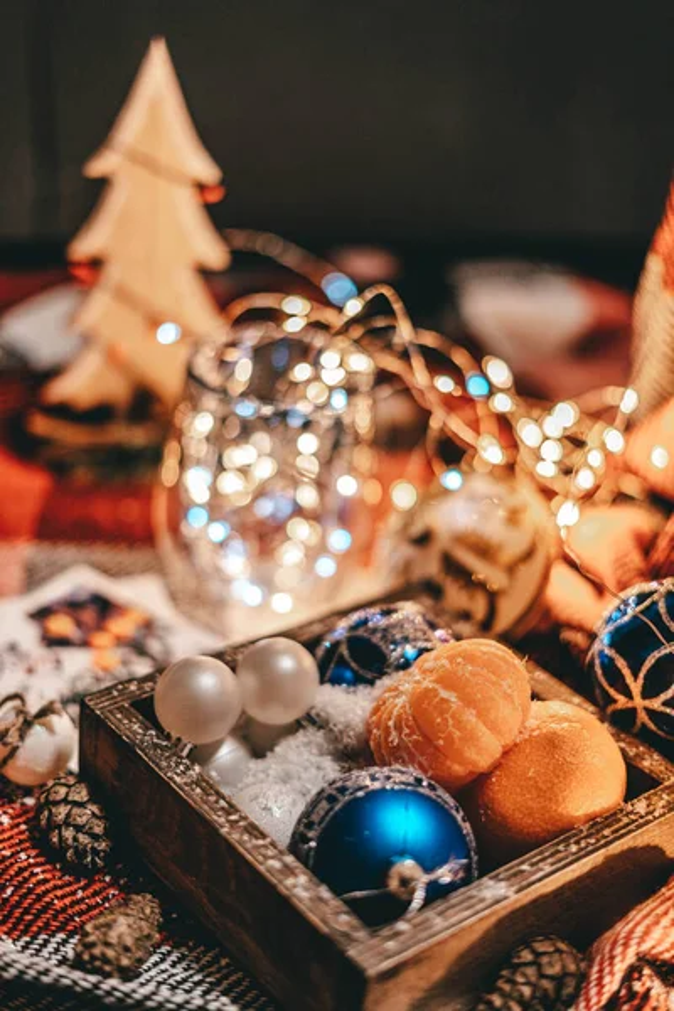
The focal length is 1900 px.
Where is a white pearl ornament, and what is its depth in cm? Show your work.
Position in the image: (197, 700)
Endpoints: (186, 657), (211, 742)
Size in pixels = sqrt((211 - 186)^2 + (742 - 657)^2) = 89 px
True size ≈ 3.0 cm
Distance = focal length * true size / size in pixels = 1900 * 3.0 / 89 = 64.0 cm
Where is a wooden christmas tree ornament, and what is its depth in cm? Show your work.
Position in the image: (144, 251)
Endpoints: (120, 413), (164, 42)
Size in pixels = sqrt((164 - 120)^2 + (413 - 42)^2) = 374 px
True size ≈ 17.7 cm
Distance = focal length * true size / size in pixels = 1900 * 17.7 / 374 = 89.9 cm
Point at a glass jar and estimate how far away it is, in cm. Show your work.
Position in the image: (267, 477)
Endpoints: (233, 636), (307, 326)
Size in pixels = sqrt((307 - 233)^2 + (636 - 326)^2) = 319 px
True size ≈ 13.9 cm
Distance = focal length * true size / size in pixels = 1900 * 13.9 / 319 = 82.8 cm
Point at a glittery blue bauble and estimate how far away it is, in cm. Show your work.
Position in the image: (383, 838)
Endpoints: (294, 834), (474, 841)
Size in pixels = sqrt((474 - 294)^2 + (841 - 834)^2) = 180 px
True size ≈ 5.7 cm
Distance = focal length * true size / size in pixels = 1900 * 5.7 / 180 = 60.2 cm
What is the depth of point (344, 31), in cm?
108.7
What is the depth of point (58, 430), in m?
0.928
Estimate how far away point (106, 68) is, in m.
1.075
